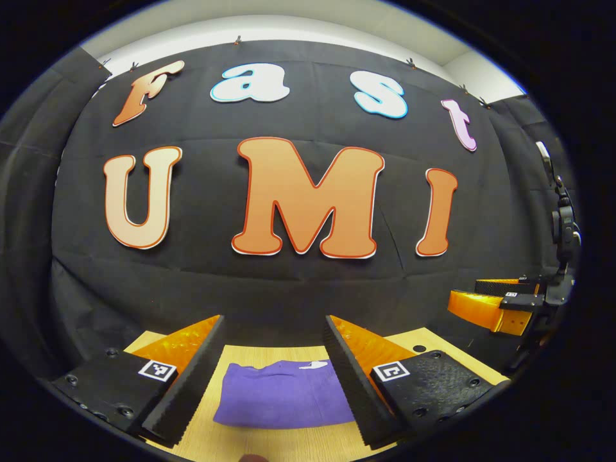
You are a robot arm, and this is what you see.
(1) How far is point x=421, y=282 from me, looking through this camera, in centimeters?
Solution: 62.1
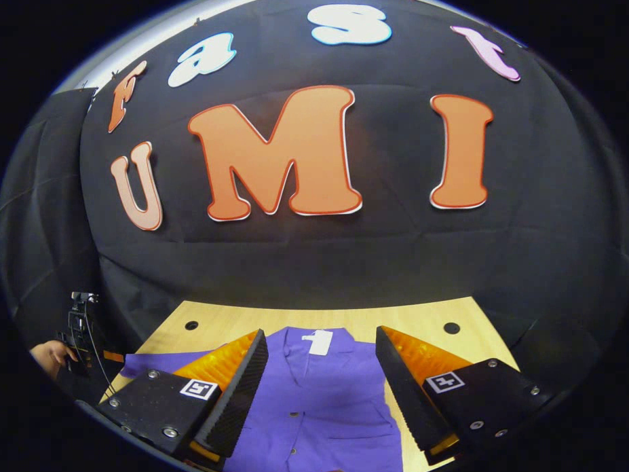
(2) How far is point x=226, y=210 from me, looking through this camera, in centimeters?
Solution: 48.7
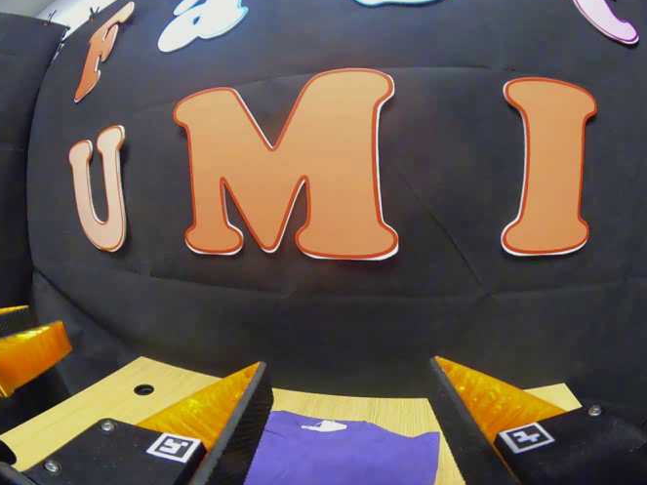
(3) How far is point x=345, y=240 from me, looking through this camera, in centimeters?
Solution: 45.3
